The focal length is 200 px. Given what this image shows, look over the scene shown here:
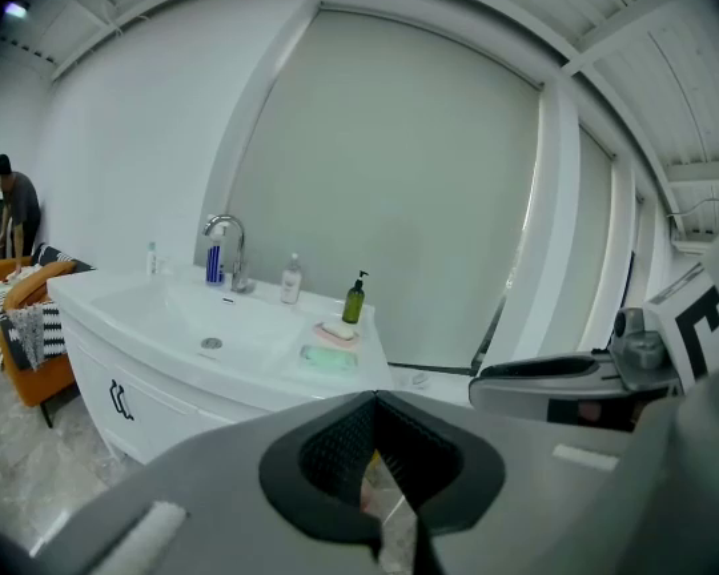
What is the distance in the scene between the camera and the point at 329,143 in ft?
2.696

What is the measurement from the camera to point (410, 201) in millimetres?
894

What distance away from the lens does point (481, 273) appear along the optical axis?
3.232 feet

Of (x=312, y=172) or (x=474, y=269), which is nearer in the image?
(x=312, y=172)

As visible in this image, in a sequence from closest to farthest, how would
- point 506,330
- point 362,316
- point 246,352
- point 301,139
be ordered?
point 246,352
point 362,316
point 301,139
point 506,330

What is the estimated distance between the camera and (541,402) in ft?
0.249

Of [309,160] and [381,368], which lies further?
[309,160]

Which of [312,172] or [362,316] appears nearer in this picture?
[362,316]

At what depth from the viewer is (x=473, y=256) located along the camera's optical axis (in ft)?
3.166

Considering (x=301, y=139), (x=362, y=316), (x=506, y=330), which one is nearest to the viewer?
(x=362, y=316)

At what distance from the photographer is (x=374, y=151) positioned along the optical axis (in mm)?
841

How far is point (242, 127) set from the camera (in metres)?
0.721

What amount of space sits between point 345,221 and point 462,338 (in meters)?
0.903

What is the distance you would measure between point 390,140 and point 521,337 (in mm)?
1192

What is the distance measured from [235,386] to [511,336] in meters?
1.218

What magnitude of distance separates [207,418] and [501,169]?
1.549 m

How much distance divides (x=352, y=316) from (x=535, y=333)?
1005 mm

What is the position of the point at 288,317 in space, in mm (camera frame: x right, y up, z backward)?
(-234, -97, -639)

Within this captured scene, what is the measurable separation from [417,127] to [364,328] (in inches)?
38.79

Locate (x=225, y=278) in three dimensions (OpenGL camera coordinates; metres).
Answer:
(-0.521, 0.037, -0.715)

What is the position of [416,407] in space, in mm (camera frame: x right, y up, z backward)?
(23, -51, -74)

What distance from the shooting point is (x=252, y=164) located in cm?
81.3

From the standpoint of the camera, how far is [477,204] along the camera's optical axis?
3.001 ft
